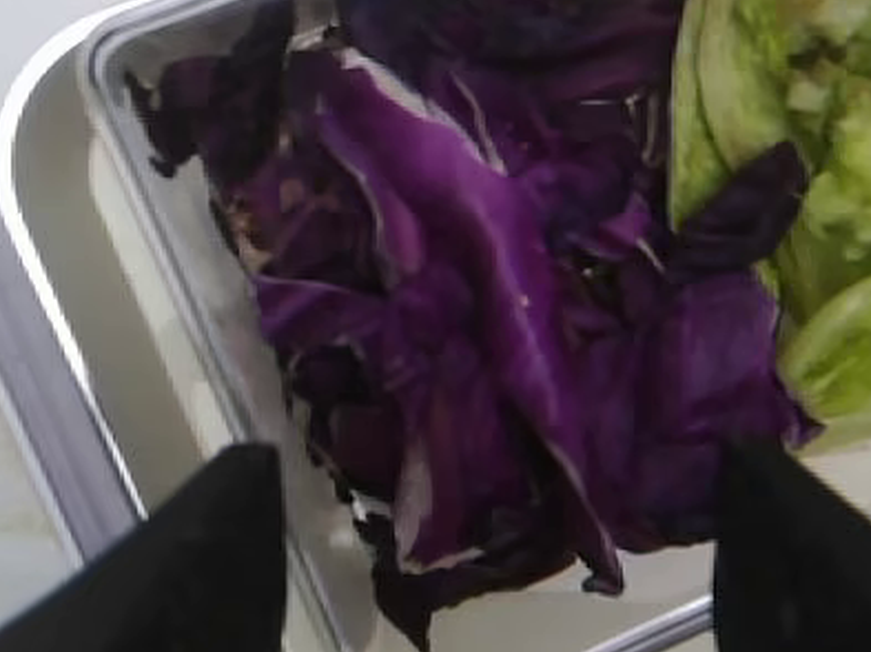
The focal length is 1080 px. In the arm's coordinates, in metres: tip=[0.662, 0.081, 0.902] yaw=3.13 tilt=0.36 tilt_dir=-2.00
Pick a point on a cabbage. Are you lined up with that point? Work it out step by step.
Cabbage: at (495, 320)
Where the gripper would land: (432, 403)
Offset right in the image ≈ 0.011 m
Offset up in the image ≈ 0.015 m
Image right, in the arm's axes = (cos(yaw), sin(yaw)) = (cos(3.13), sin(3.13)) = (-1.000, 0.012)
Image up, in the arm's axes = (-sin(yaw), cos(yaw)) = (-0.012, -1.000)
Move = offset right × image right + offset up × image up = 0.011 × (-1.000, 0.012) + 0.015 × (-0.012, -1.000) = (-0.011, -0.015) m
Goal = tip + move = (0.662, 0.081) + (-0.011, -0.015) = (0.651, 0.066) m
Distance to move = √((-0.011)² + (-0.015)²) = 0.019 m
Lined up (within 0.02 m)? 0.019 < 0.02, so yes
